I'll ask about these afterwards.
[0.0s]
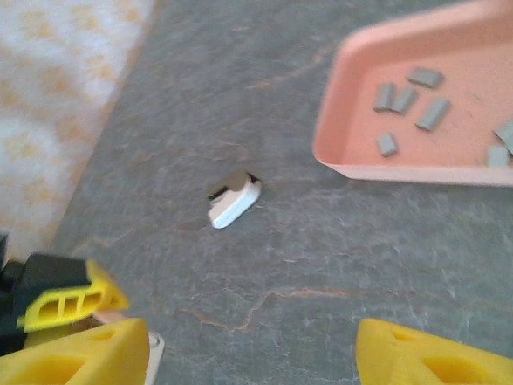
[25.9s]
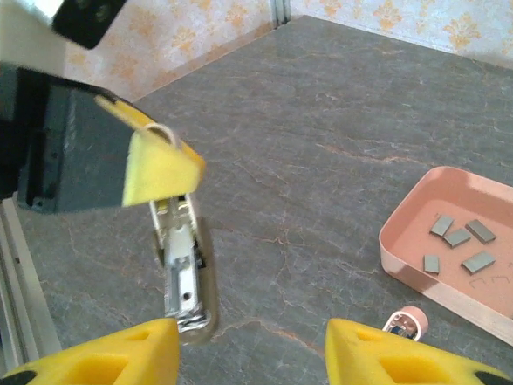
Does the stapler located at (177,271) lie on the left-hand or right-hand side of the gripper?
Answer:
left
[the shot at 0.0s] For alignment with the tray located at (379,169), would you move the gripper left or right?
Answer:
right
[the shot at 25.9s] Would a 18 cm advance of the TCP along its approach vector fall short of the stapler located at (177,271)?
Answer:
no
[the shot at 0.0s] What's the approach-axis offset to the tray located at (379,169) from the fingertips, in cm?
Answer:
16.7 cm
